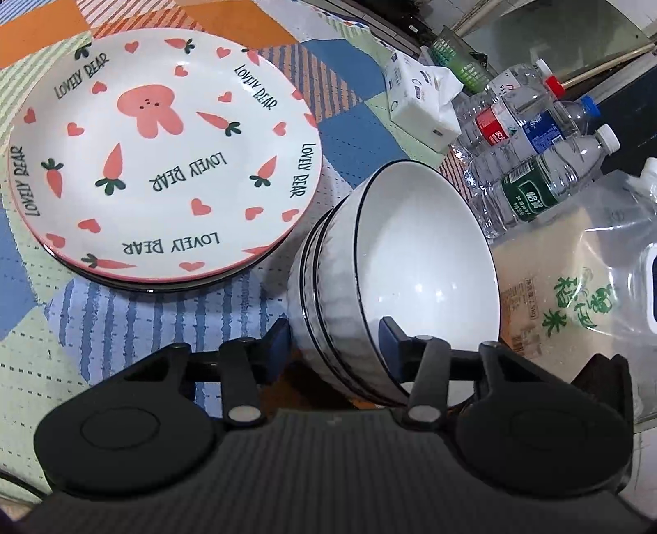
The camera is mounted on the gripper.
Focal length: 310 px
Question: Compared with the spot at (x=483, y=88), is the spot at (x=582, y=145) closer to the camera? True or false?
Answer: True.

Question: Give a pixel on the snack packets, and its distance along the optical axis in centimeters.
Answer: Not in the image.

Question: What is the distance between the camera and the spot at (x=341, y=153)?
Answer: 28.0cm.

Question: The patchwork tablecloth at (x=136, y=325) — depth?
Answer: 13.9cm.

